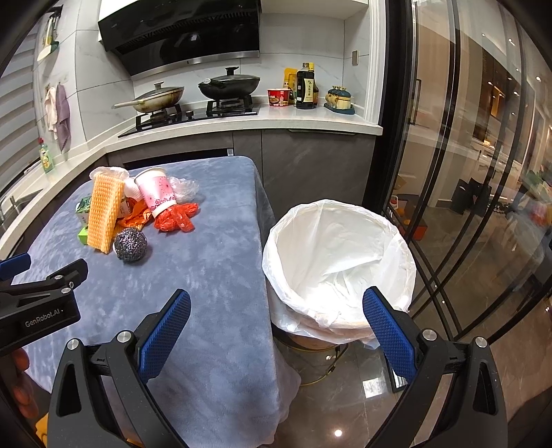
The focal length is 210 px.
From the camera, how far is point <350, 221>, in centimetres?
About 41.8 cm from the camera.
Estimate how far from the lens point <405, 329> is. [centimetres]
Around 6.9 cm.
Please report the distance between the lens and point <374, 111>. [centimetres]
I'd estimate 78.6 cm.
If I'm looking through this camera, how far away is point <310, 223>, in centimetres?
I'd estimate 41.5 cm.
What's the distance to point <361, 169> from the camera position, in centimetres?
92.3 cm or so.
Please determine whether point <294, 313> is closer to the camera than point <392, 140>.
yep
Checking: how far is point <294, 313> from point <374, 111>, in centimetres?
About 92.2 cm, straight-line.
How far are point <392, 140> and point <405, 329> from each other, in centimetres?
Just about 93.9 cm.
